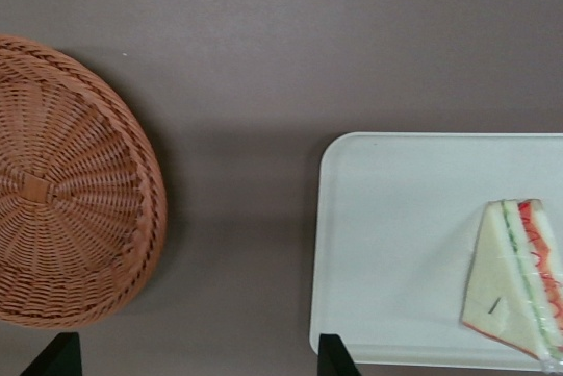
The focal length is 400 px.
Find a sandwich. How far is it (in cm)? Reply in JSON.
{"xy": [516, 277], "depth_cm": 36.2}
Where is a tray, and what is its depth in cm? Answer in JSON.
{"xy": [397, 234], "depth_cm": 42.1}
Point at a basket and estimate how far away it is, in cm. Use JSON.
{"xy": [22, 183], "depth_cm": 42.6}
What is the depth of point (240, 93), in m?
0.389
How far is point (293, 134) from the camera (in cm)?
39.8
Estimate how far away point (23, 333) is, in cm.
51.0
